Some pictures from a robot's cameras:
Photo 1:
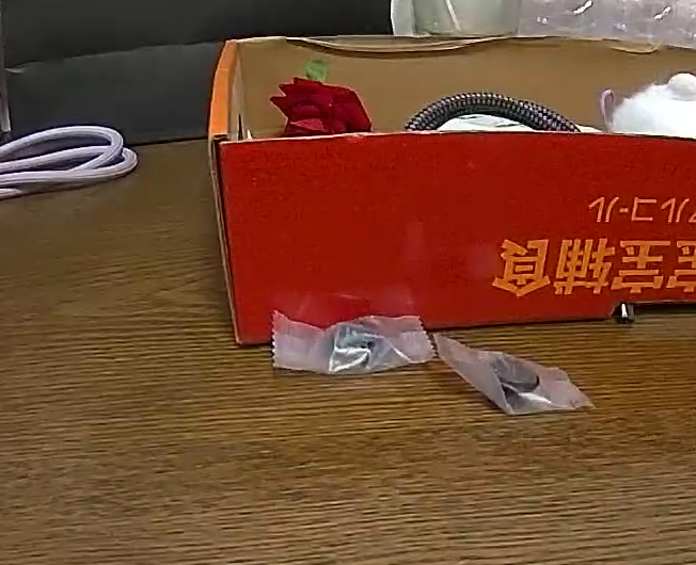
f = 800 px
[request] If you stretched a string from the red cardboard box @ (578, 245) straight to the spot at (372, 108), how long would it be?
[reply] Approximately 224 millimeters.
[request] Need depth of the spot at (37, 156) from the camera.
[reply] Approximately 489 millimeters.
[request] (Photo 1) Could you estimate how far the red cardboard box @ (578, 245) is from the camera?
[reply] Approximately 260 millimeters.
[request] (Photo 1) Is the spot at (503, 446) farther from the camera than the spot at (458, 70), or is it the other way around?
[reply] The spot at (458, 70).
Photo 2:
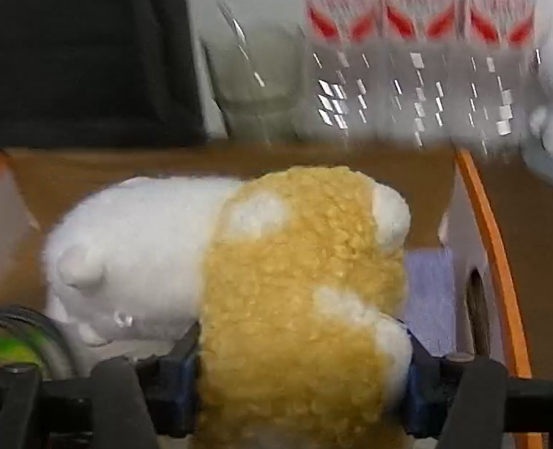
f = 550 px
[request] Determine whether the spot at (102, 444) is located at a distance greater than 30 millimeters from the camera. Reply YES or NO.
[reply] YES.
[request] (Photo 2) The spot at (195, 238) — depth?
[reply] Approximately 144 millimeters.
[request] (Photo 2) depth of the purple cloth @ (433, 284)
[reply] Approximately 269 millimeters.
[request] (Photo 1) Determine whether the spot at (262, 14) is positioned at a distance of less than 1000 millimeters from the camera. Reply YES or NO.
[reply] YES.
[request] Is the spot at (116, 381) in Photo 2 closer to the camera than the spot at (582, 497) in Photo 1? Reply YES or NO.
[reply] YES.
